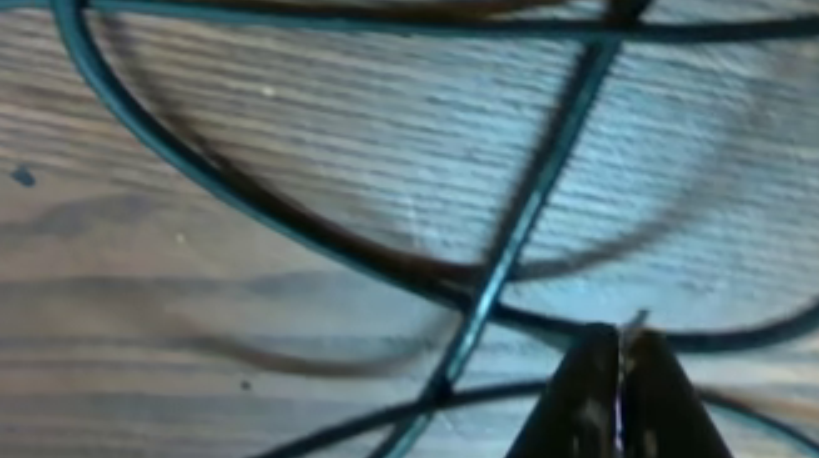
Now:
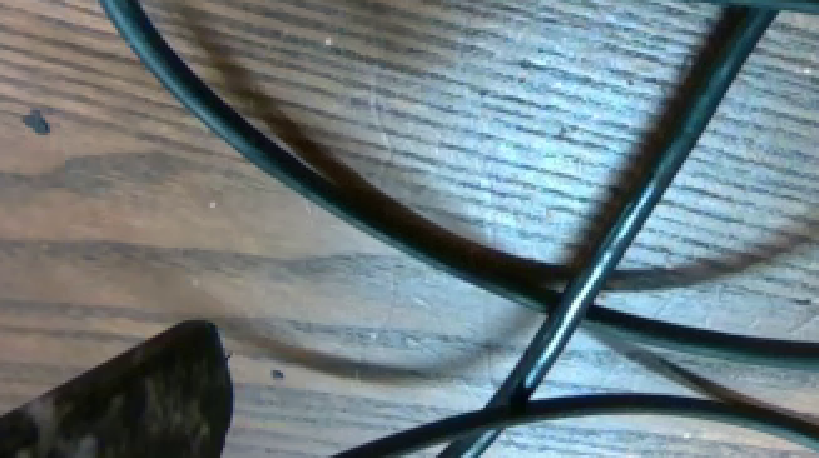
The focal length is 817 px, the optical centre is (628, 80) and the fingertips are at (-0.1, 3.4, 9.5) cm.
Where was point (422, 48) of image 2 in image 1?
[345, 92]
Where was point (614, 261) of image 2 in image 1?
[515, 260]
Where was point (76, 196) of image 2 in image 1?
[60, 238]
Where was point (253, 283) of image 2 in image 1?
[218, 304]
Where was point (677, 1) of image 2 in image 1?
[548, 40]
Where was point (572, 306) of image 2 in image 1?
[483, 303]
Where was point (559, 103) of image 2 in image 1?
[463, 130]
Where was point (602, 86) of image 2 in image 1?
[495, 113]
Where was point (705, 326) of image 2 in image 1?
[599, 315]
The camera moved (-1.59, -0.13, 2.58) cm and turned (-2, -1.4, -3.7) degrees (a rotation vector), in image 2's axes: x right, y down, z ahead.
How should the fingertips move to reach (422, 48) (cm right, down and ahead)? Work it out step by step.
Same point in image 1: (345, 92)
Lens distortion: small
Corrected for the turn = (345, 92) rotated by (2, 1.4, 3.7) degrees = (368, 46)
Disparity in x = 368 - 422 = -54 px
Pixels from centre = 368 - 628 = -260 px
Depth = (focal length · move right - pixels from centre · move ahead) / disparity = (817 · (-1.59) - (-260) · 2.58) / (-54) = (-1299.03 - (-670.8)) / (-54) = -628.23 / (-54) = 11.6 cm
Right of the camera = (x - centre x) · depth / focal length = (422 - 628) · 11.6 / 817 = -2.9 cm
Down from the camera = (y - centre y) · depth / focal length = (48 - 80) · 11.6 / 817 = -0.5 cm
From the fingertips = (right, down, depth) - fingertips = (-2.9, -0.5, 11.6) - (-0.1, 3.4, 9.5) = (-2.8, -3.9, 2.1) cm
Would the fingertips close on that exact spot? no
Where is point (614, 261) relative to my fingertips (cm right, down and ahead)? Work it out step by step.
Same point in image 1: (515, 260)
Lens distortion: small
Corrected for the turn = (515, 260) rotated by (2, 1.4, 3.7) degrees = (526, 223)
Disparity in x = 526 - 614 = -88 px
Pixels from centre = 526 - 628 = -102 px
Depth = (focal length · move right - pixels from centre · move ahead) / disparity = (817 · (-1.59) - (-102) · 2.58) / (-88) = (-1299.03 - (-263.16)) / (-88) = -1035.87 / (-88) = 11.8 cm
Right of the camera = (x - centre x) · depth / focal length = (614 - 628) · 11.8 / 817 = -0.2 cm
Down from the camera = (y - centre y) · depth / focal length = (261 - 80) · 11.8 / 817 = 2.6 cm
From the fingertips = (right, down, depth) - fingertips = (-0.2, 2.6, 11.8) - (-0.1, 3.4, 9.5) = (-0.1, -0.8, 2.3) cm
Would the fingertips close on that exact spot? no
